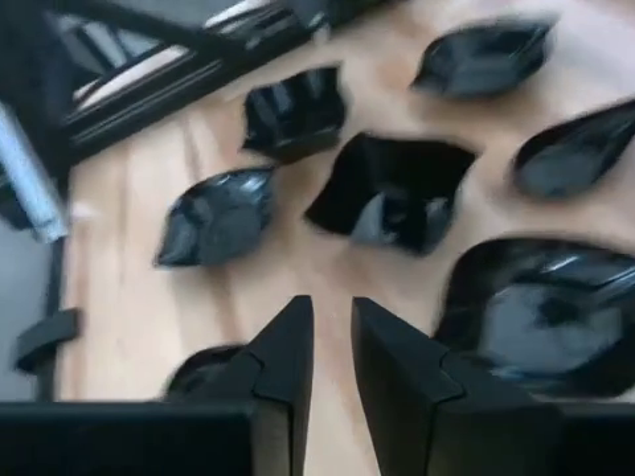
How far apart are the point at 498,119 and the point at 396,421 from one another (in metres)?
0.291

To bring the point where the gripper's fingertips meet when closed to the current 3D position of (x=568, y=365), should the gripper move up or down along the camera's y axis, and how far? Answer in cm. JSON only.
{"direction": "down", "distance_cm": 3.5}

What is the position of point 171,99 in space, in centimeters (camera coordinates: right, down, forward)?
(-16.1, -15.2, 45.9)

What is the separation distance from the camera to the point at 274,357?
71 millimetres

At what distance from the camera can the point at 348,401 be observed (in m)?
0.233

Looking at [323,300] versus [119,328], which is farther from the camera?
[119,328]

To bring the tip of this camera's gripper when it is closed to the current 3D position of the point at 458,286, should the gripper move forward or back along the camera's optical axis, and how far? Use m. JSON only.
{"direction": "forward", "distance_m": 0.113}

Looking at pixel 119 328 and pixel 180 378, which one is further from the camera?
pixel 119 328

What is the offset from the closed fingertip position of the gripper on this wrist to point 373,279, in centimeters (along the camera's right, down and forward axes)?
(3.1, 0.7, 16.2)

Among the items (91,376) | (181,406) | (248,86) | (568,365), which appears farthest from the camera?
(248,86)

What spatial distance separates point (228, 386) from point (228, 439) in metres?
0.027

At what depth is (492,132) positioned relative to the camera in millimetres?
309

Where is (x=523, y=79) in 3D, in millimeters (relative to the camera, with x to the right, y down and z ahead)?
(147, -113, 315)

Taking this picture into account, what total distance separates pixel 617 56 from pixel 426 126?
0.447ft

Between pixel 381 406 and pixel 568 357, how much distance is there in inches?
5.51

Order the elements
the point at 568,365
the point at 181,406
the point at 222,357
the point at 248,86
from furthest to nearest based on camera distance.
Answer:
the point at 248,86 > the point at 222,357 > the point at 568,365 > the point at 181,406

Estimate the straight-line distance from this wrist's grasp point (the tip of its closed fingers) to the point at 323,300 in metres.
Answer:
0.165

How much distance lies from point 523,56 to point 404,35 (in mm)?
134

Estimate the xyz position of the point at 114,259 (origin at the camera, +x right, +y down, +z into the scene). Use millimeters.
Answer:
(-174, 19, 355)

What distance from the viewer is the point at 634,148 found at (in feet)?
0.879

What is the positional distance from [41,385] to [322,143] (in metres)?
0.280

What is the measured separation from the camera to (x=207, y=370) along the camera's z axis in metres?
0.255

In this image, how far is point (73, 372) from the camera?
0.297 meters

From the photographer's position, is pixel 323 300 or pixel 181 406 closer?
pixel 181 406

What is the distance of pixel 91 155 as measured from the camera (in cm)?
46.8

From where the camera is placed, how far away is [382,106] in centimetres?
36.2

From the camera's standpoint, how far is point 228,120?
42.2cm
